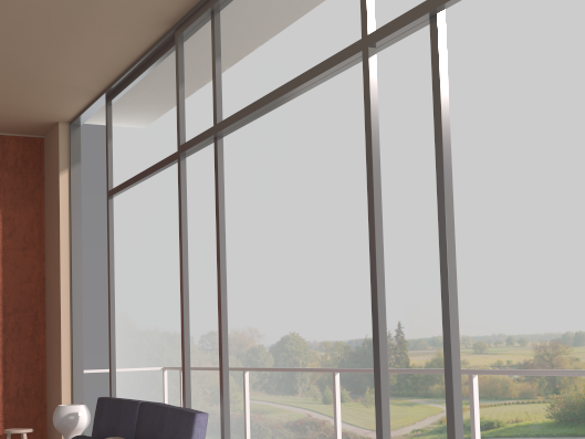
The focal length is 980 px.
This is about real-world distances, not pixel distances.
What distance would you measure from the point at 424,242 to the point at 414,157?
218 cm

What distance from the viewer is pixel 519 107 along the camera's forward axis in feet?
79.6

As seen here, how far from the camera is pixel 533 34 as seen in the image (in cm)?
2439

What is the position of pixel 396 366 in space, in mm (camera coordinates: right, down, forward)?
(2590, 3663, 24213)

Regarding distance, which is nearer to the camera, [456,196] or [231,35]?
[231,35]

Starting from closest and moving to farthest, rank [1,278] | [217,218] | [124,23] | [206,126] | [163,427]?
1. [163,427]
2. [217,218]
3. [124,23]
4. [1,278]
5. [206,126]

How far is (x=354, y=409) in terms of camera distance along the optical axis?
2433cm

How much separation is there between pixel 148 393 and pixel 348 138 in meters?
8.44

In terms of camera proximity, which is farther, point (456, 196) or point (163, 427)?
point (456, 196)

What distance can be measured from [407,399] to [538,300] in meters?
4.03

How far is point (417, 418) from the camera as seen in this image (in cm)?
2393

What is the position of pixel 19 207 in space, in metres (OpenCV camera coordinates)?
(-2.38, -0.10, 8.65)

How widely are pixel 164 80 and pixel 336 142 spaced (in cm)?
1827

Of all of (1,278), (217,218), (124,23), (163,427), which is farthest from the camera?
(1,278)

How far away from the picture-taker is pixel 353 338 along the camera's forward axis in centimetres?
2455

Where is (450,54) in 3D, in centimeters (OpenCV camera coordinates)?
(399, -415, 2484)

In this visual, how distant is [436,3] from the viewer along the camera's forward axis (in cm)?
345

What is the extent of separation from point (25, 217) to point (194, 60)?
2.79m

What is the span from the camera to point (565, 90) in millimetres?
24038

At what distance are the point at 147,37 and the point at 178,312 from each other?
2001 cm

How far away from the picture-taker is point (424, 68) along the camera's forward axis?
24957mm

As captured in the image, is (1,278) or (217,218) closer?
(217,218)

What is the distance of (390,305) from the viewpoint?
24422 millimetres
